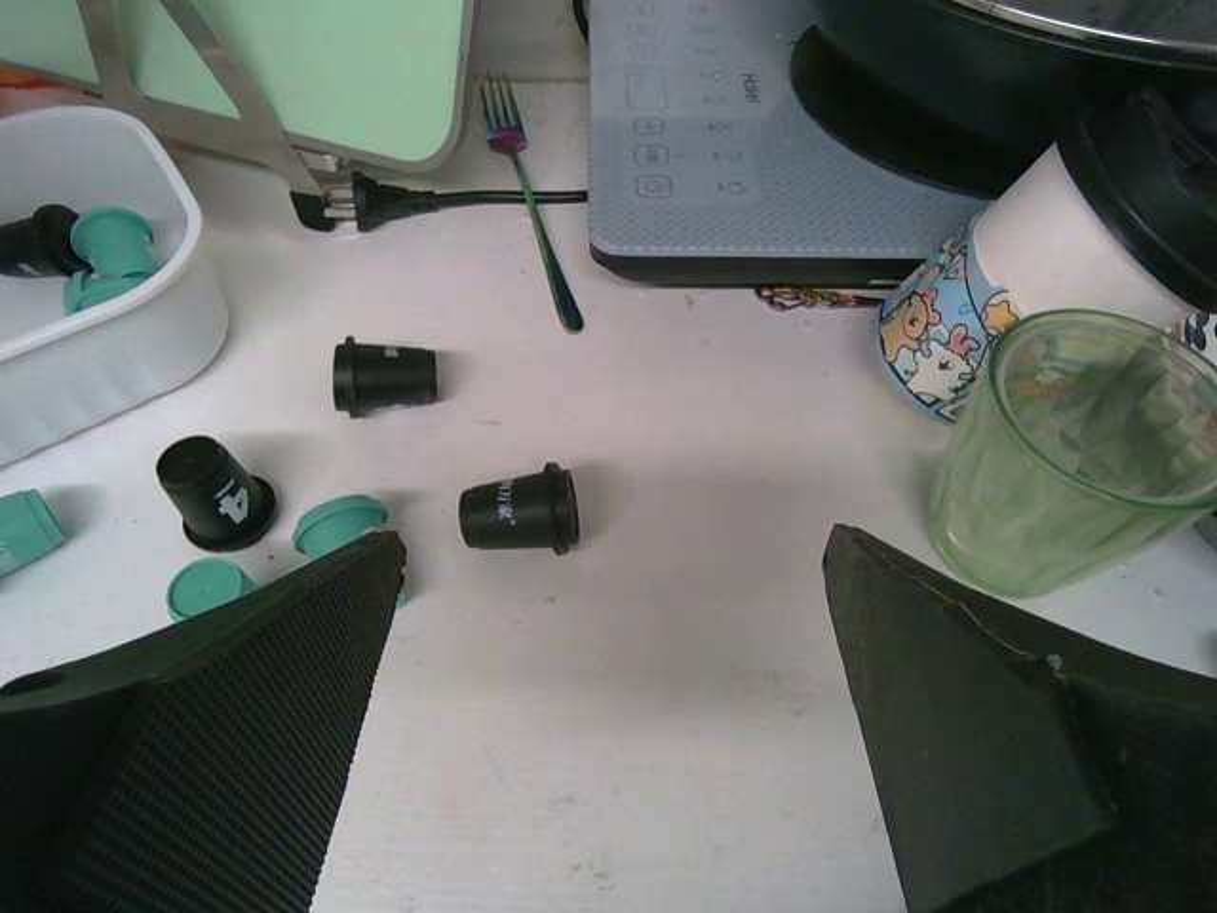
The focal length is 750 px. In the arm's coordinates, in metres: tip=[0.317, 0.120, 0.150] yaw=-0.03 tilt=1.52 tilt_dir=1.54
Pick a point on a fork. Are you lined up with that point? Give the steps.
Fork: at (501, 113)
Where the gripper would land, going straight down: (603, 752)
Offset right in the image ≈ -0.069 m
Offset up in the image ≈ 0.381 m
Image right, in the arm's axes = (cos(yaw), sin(yaw)) = (cos(-0.03), sin(-0.03)) = (1.000, -0.030)
Image up, in the arm's axes = (-sin(yaw), cos(yaw)) = (0.030, 1.000)
Move = offset right · image right + offset up · image up = -0.069 · (1.000, -0.030) + 0.381 · (0.030, 1.000) = (-0.058, 0.383) m
Goal = tip + move = (0.317, 0.120) + (-0.058, 0.383) = (0.259, 0.503) m
Length of the move = √((-0.058)² + 0.383²) = 0.387 m
Lined up (within 0.02 m)? 0.387 ≥ 0.02, so no
